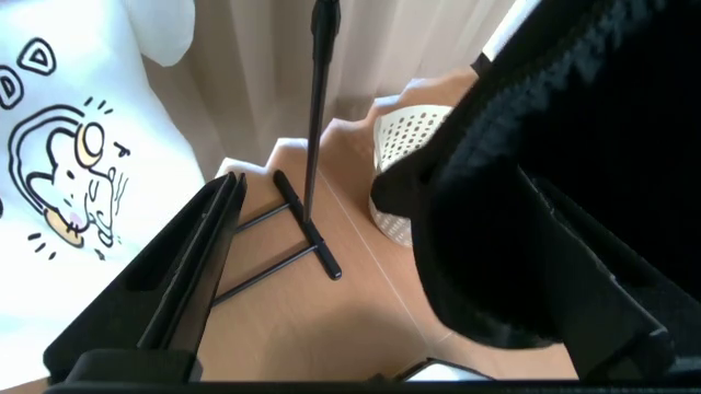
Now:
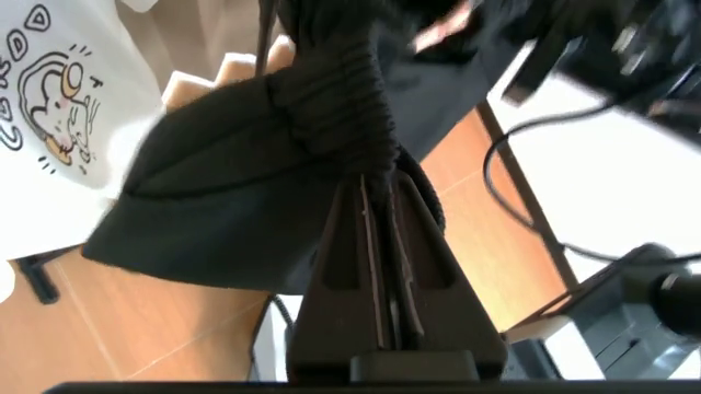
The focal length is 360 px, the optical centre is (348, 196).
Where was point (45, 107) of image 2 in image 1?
[51, 175]
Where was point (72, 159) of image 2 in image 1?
[85, 240]
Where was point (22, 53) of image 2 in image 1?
[15, 99]
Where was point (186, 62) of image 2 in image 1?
[238, 148]
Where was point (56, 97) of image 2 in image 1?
[68, 165]
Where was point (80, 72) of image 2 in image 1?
[101, 136]
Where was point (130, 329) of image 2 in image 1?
out of view
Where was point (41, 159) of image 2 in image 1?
[32, 236]
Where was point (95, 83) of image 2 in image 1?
[121, 152]
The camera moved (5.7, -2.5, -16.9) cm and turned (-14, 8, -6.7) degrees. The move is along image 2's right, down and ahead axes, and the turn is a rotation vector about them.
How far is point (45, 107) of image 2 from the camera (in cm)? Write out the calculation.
Match in image 1: (51, 175)
Lens distortion: small
Without the rotation = (51, 175) rotated by (14, -8, 6.7) degrees = (-58, 27)
Parallax in x = -58 - 45 = -103 px
Pixels from centre = -58 - 348 = -406 px
Depth = (focal length · move right - pixels from centre · move ahead) / parallax = (360 · 5.7 - (-406) · (-16.9)) / (-103) = (2052 - 6861.4) / (-103) = -4809.4 / (-103) = 46.7 cm
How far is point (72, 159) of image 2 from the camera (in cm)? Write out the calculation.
Match in image 1: (85, 240)
Lens distortion: small
Without the rotation = (85, 240) rotated by (14, -8, 6.7) degrees = (-4, 113)
Parallax in x = -4 - 72 = -76 px
Pixels from centre = -4 - 348 = -352 px
Depth = (focal length · move right - pixels from centre · move ahead) / parallax = (360 · 5.7 - (-352) · (-16.9)) / (-76) = (2052 - 5948.8) / (-76) = -3896.8 / (-76) = 51.3 cm
